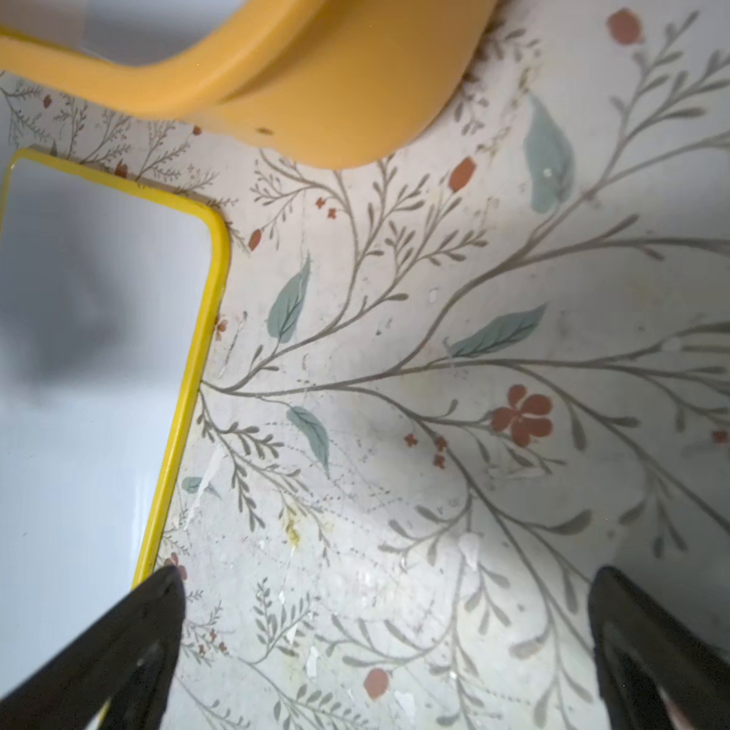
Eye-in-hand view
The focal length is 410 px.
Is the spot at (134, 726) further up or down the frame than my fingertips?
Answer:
down
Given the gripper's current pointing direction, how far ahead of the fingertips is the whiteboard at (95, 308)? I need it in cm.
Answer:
13.9 centimeters
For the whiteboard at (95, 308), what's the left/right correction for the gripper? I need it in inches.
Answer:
left by 6.2 inches
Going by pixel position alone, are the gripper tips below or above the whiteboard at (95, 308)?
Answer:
below
